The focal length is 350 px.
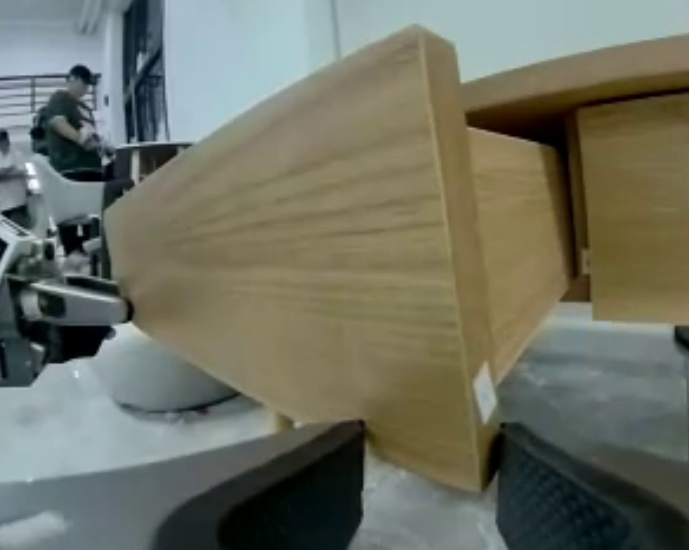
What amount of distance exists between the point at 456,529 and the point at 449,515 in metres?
0.025

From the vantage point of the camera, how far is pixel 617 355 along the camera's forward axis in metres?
0.621

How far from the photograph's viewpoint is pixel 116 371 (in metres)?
0.829

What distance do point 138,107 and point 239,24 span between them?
402.2cm

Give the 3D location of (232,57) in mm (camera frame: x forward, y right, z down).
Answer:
(2282, -837, -1470)

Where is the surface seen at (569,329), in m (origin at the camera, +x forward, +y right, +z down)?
(0.799, 0.570, 0.151)

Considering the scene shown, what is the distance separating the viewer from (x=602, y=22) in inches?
33.87

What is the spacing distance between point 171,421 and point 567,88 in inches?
35.70

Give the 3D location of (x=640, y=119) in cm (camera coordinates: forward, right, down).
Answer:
(12.3, 13.8, -7.5)

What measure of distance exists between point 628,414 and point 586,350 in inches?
9.84

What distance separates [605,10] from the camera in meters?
0.839

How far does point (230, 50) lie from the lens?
2.288m

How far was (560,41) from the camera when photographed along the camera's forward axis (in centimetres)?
99.5

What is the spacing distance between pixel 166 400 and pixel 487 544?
70.7 cm

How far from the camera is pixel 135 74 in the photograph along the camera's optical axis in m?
4.963

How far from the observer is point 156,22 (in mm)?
4330

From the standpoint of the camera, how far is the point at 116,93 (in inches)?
225.55
